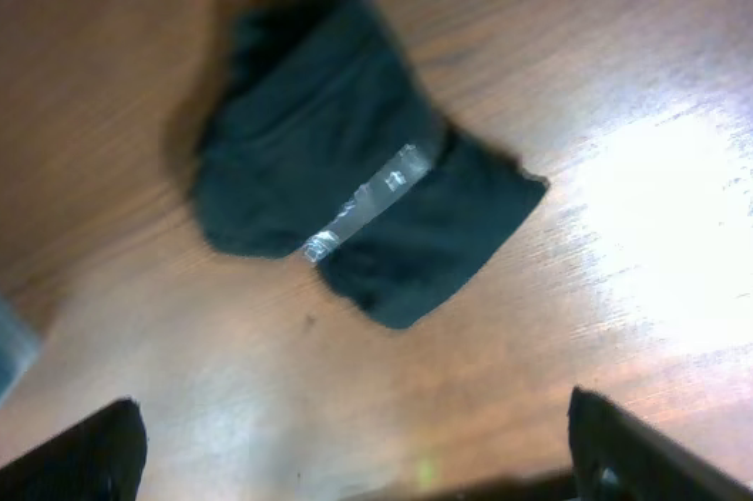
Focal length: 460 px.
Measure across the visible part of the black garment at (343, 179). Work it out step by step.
Actual size: about 15.8 cm
Edge pixels: (235, 68), (454, 292)
Size in pixels = sqrt((454 - 235)^2 + (292 - 68)^2) = 313 px
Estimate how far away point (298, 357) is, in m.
0.325
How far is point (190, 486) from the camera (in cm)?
41.8
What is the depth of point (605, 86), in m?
0.217
